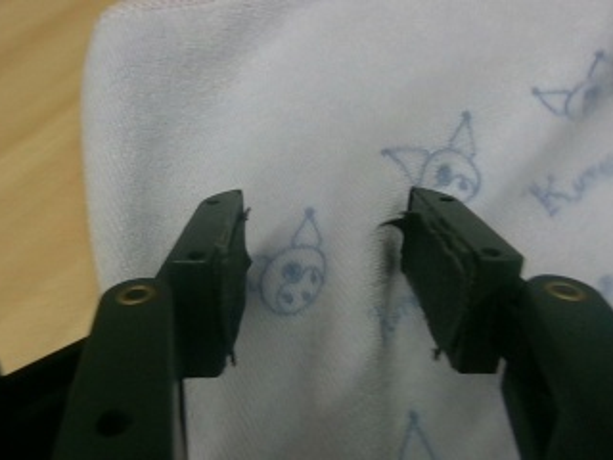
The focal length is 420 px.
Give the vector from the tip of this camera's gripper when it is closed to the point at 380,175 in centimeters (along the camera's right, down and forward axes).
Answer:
(1.4, -1.8, 0.8)

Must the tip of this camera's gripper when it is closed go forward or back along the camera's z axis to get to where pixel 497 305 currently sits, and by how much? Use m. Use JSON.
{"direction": "back", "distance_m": 0.036}

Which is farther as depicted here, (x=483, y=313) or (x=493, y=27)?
(x=493, y=27)

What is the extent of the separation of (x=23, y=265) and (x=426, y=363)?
11.7 centimetres

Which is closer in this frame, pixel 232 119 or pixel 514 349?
pixel 514 349

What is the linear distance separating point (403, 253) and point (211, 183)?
0.194 ft

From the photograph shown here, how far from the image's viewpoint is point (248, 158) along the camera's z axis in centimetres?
12.7

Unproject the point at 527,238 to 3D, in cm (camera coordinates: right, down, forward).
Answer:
(5.8, 0.2, 11.0)

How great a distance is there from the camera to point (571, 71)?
0.447 ft

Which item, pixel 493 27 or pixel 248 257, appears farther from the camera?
pixel 493 27

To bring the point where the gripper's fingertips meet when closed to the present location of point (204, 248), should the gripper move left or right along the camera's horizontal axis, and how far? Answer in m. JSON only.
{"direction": "left", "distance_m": 0.027}

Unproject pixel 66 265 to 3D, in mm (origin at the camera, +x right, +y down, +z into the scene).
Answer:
(-71, 10, 121)

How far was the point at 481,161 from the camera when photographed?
4.75 inches

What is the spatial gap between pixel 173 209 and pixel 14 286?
0.053 m

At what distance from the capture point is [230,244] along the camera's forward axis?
0.279ft

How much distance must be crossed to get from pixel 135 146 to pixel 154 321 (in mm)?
77

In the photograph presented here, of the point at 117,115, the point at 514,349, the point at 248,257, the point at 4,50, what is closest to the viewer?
the point at 514,349

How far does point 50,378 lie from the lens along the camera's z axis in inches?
2.61

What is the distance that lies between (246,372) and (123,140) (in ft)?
0.258

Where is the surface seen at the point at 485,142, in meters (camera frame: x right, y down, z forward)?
(0.053, -0.026, 0.124)

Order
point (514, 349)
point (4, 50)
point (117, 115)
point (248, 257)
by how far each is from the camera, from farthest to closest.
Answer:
point (4, 50), point (117, 115), point (248, 257), point (514, 349)

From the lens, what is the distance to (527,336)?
0.068 m

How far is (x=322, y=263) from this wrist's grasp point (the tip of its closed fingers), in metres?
0.009

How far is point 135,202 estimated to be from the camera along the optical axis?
116 millimetres

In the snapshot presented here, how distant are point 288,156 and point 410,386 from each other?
72 millimetres

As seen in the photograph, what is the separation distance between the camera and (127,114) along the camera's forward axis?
13.0 cm

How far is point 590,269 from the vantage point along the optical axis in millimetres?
105
